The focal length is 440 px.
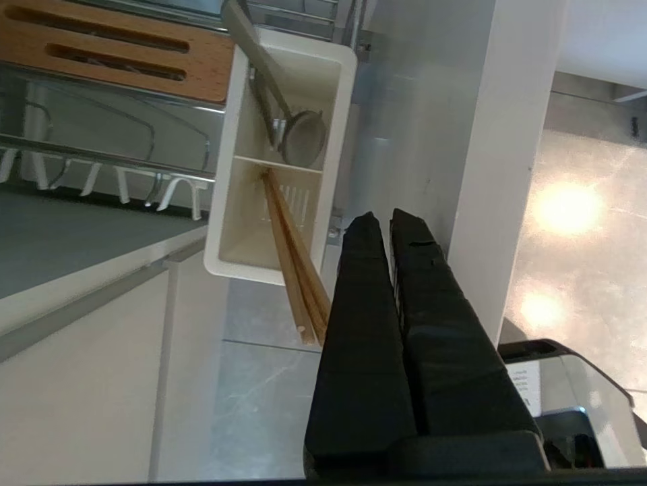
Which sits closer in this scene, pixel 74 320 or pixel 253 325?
pixel 74 320

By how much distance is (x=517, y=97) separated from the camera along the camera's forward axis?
0.361 feet

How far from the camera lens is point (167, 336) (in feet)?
1.583

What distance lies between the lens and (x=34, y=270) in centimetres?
27.7

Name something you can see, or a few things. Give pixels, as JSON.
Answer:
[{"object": "chopsticks", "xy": [296, 270]}, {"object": "metal utensil", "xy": [271, 82]}]

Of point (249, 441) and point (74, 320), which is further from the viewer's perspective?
point (249, 441)

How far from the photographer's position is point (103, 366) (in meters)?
0.335

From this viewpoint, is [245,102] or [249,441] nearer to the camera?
[245,102]

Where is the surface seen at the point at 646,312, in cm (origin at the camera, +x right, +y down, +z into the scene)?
(69.2, 15.0, 88.5)

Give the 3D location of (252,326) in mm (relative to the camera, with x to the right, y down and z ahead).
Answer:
(-137, 162, 848)

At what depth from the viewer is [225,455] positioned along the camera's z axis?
0.922 metres

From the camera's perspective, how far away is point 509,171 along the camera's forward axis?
0.373ft

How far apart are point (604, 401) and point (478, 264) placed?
72.0 cm

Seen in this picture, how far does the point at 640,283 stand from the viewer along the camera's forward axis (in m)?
0.872

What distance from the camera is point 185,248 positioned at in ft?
1.756

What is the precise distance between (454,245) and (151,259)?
0.369 metres

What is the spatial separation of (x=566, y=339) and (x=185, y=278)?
2.607ft

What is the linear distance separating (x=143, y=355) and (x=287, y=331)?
45.8cm
